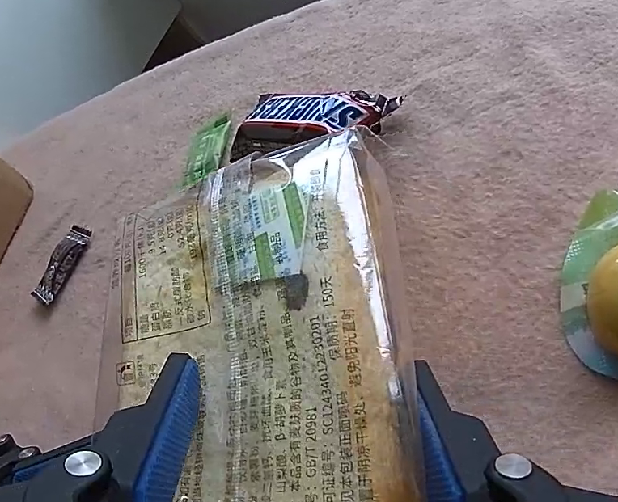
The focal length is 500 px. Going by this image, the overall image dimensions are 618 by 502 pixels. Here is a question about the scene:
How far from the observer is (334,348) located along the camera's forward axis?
0.351ft

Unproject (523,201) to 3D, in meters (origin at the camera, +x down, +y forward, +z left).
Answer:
(-0.015, 0.141, -0.065)

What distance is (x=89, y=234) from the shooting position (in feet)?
0.88

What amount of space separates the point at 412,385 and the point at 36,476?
0.252ft

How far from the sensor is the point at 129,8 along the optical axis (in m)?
0.71

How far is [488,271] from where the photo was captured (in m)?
0.14

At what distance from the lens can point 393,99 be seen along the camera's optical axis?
18.6 cm

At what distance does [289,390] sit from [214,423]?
0.82 inches

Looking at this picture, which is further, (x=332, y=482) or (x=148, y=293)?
(x=148, y=293)

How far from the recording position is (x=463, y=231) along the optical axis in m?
0.15

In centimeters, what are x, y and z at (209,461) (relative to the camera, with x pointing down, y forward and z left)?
(4.9, 10.7, 2.3)

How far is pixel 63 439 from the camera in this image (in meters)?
0.20

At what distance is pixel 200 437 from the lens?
0.11m

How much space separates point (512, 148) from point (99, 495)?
0.493 feet

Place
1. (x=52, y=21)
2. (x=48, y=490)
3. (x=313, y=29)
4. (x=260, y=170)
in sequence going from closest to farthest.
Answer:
(x=48, y=490)
(x=260, y=170)
(x=313, y=29)
(x=52, y=21)

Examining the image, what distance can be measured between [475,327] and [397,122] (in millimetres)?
90

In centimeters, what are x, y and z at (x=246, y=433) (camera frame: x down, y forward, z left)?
(4.1, 10.7, 1.4)

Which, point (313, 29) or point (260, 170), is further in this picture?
point (313, 29)

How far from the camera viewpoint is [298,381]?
107 millimetres

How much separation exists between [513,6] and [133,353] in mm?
198

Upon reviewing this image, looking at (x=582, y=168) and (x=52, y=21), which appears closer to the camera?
(x=582, y=168)

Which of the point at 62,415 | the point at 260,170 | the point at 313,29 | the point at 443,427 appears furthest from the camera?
the point at 313,29

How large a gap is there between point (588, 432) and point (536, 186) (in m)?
0.07
